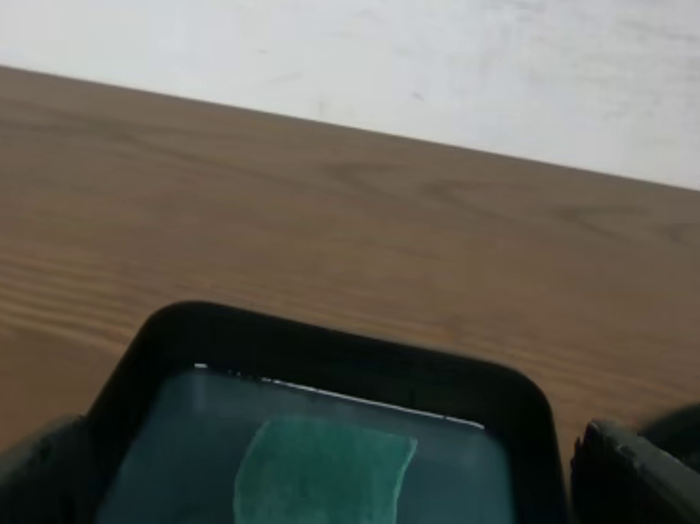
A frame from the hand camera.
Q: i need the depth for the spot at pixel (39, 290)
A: 34.5 cm
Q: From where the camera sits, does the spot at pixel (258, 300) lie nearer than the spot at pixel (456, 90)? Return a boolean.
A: true
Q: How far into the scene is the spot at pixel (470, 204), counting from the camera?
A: 50.6 cm
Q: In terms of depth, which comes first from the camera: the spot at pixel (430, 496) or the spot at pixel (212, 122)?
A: the spot at pixel (430, 496)
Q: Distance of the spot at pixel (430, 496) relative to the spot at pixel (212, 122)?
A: 39.0 cm
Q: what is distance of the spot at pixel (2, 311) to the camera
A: 32.7 cm
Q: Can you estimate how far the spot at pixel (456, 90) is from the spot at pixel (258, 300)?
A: 30.4 cm
